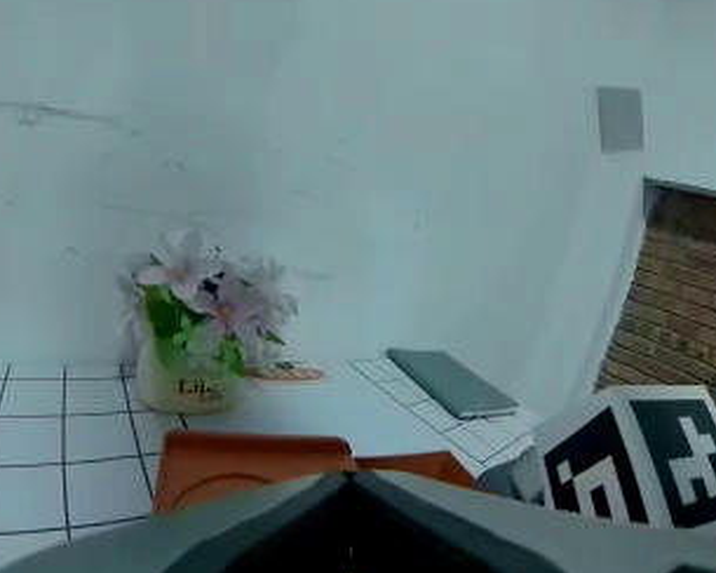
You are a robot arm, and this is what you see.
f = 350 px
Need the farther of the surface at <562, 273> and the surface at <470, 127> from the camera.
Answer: The surface at <562, 273>.
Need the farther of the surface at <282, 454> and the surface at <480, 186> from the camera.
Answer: The surface at <480, 186>.
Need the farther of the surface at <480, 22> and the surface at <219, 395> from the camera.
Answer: The surface at <480, 22>.
